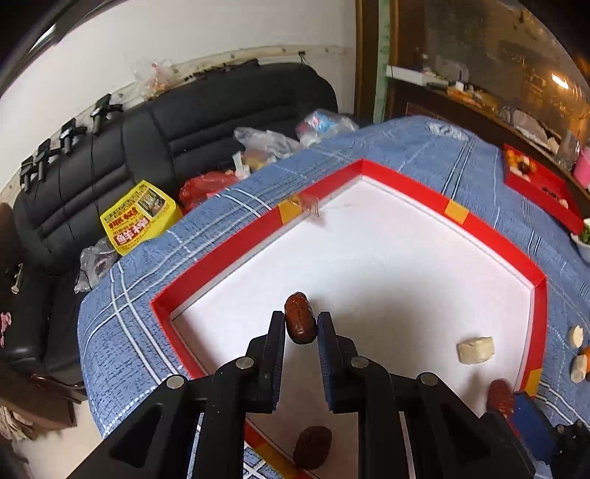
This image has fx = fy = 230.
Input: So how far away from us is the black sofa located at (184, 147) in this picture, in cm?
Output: 76.2 cm
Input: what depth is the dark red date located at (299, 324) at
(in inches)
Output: 4.3 in
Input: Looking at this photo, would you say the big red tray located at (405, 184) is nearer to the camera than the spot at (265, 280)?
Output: no
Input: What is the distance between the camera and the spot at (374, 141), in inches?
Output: 12.8 in
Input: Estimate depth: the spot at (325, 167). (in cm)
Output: 26.6 cm
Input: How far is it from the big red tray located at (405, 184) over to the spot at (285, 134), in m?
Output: 0.860 m
